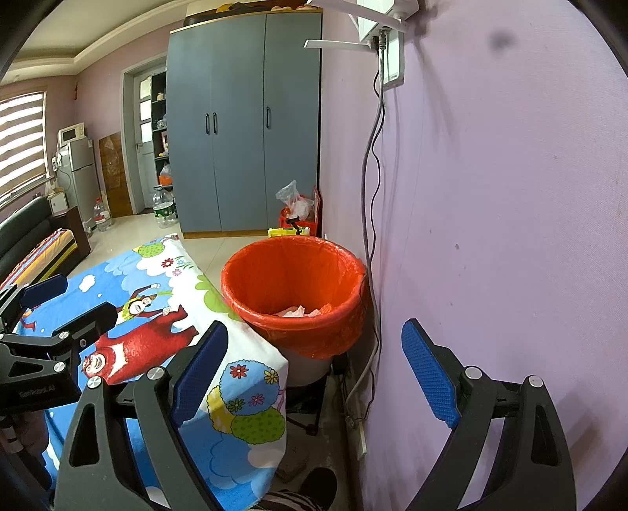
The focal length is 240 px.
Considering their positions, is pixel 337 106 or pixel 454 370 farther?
pixel 337 106

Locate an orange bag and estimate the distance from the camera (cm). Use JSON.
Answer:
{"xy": [294, 282], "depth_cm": 57.3}

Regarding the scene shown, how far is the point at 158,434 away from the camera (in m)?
0.038

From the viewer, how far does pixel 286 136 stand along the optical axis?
1582 millimetres

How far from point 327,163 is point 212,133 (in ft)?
3.212

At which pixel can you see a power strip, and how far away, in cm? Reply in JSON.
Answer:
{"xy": [359, 428], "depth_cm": 43.8}

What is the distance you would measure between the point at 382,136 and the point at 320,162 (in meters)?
1.456

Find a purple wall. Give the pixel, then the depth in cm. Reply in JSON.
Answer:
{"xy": [510, 236], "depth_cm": 10.8}

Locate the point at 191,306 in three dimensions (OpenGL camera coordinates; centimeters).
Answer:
(-22.3, -8.4, -38.9)

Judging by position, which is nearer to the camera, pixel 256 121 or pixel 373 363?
pixel 373 363

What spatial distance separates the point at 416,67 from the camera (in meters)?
0.183

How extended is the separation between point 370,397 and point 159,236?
2.389m

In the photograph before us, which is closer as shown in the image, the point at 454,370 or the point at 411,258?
the point at 454,370

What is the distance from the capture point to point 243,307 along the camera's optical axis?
35.0 centimetres

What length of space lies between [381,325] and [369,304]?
0.070 m

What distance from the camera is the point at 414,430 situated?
0.211 metres

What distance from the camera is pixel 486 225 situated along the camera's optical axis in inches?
5.13

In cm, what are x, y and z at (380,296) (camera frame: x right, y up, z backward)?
(10.4, -5.9, -36.9)

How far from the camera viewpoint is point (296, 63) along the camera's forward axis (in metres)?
1.289

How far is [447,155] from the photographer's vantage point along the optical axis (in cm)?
16.8
